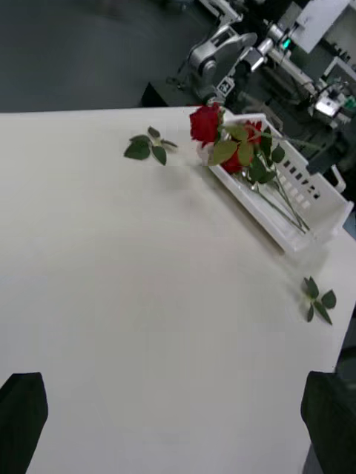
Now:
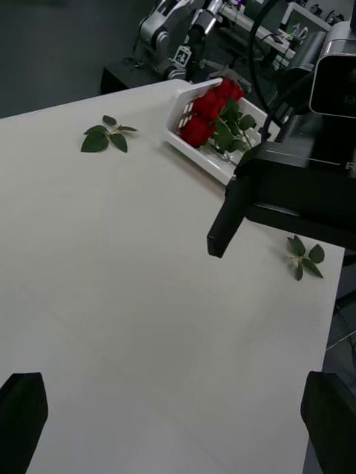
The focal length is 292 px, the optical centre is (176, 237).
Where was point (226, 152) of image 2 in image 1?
[256, 184]
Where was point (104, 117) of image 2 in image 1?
[150, 128]
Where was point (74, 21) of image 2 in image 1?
[129, 35]
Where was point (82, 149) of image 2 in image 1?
[125, 155]
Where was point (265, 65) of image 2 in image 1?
[300, 109]
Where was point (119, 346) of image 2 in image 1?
[129, 349]
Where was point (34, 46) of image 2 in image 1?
[88, 51]
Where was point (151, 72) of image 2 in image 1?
[192, 95]
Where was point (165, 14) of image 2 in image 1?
[216, 45]
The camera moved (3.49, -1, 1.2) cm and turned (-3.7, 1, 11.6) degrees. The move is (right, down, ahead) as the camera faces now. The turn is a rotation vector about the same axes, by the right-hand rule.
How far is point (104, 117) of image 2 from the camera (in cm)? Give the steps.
Same point in image 1: (150, 128)
Lens distortion: small
Corrected for the turn = (150, 128) rotated by (3.7, -1, -11.6) degrees = (120, 114)
Shift in x = 120 - 104 = 16 px
Pixels from centre = 120 - 176 = -56 px
Depth = (focal length * move right - pixels from centre * move ahead) / shift = (292 * 3.49 - (-56) * 1.2) / 16 = (1019.08 - (-67.2)) / 16 = 1086.28 / 16 = 67.9 cm
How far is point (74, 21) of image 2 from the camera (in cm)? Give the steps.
Same point in image 1: (129, 35)
Lens distortion: too large to triangulate
Depth ≈ 292.6 cm
